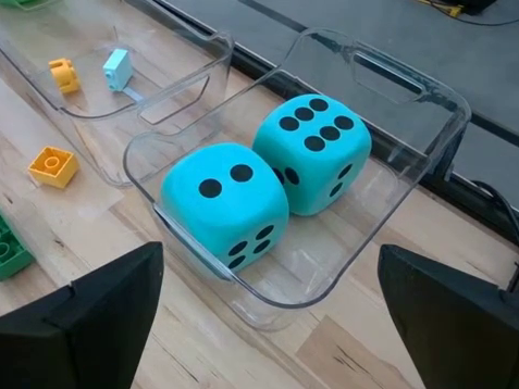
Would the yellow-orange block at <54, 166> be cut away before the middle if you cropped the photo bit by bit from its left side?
yes
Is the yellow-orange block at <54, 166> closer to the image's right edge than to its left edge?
no
